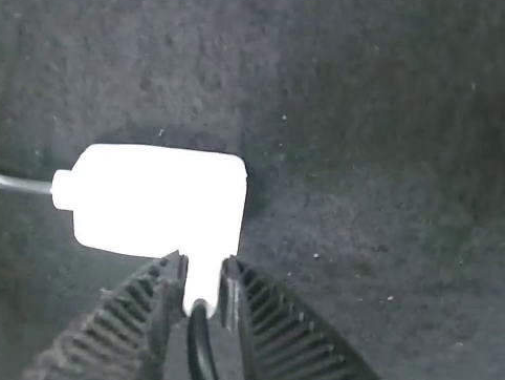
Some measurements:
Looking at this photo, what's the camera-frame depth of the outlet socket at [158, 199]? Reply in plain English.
Around 14.0 centimetres.
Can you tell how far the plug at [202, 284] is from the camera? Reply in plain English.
The plug at [202, 284] sits about 12.7 centimetres away.
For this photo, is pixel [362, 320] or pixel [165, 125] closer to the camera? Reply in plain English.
Pretty sure it's pixel [165, 125].
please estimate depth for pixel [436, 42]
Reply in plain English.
Maybe 12.8 centimetres.
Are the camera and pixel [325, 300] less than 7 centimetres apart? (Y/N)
N
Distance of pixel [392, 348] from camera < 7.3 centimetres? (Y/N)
N
